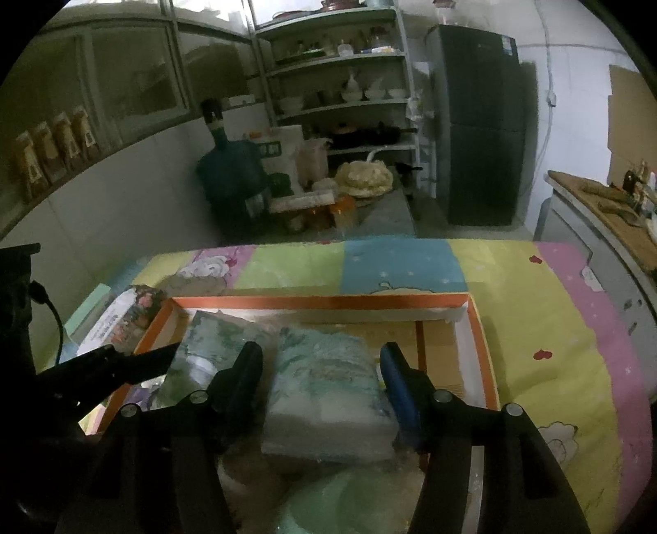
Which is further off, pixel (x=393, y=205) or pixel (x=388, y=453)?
pixel (x=393, y=205)
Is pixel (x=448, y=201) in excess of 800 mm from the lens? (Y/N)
Y
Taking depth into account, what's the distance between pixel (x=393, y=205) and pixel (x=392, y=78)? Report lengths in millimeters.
approximately 1273 mm
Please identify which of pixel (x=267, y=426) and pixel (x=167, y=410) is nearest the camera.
pixel (x=167, y=410)
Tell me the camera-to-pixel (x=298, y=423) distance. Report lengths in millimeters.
approximately 92 mm
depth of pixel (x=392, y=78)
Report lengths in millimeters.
approximately 1381 mm
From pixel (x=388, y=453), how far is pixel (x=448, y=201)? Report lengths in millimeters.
approximately 1832 mm
